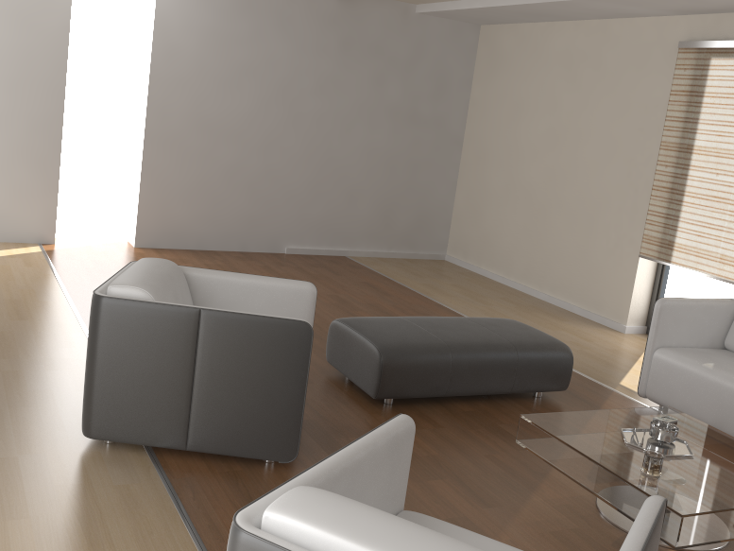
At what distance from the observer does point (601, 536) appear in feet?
11.0

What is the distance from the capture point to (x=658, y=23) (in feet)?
21.7

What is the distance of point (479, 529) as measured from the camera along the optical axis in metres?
3.27

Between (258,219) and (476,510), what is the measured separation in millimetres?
5133

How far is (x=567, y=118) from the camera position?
754 cm

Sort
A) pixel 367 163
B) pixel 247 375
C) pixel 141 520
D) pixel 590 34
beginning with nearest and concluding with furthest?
pixel 141 520, pixel 247 375, pixel 590 34, pixel 367 163

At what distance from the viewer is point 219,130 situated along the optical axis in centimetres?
771

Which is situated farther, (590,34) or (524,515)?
(590,34)

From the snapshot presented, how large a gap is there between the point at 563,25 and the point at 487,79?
1.16 metres

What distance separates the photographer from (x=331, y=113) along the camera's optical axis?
8.18 m

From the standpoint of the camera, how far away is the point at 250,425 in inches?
135

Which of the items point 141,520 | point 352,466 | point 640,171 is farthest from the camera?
point 640,171

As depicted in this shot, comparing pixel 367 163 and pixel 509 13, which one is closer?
pixel 509 13

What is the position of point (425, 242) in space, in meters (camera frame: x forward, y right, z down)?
(9.04, 0.63, -0.36)

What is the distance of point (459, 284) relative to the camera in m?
7.93

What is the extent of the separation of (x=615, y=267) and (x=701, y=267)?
2.84 ft

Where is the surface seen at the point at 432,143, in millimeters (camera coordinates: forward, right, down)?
(8787, 683, -1389)

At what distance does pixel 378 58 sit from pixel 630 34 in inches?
97.5

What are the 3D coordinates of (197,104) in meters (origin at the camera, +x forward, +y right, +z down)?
(7.56, -1.55, -1.57)

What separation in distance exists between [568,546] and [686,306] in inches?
88.3

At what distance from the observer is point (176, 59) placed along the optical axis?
7.37 m

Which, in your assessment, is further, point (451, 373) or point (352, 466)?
point (451, 373)

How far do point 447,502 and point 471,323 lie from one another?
1.71m
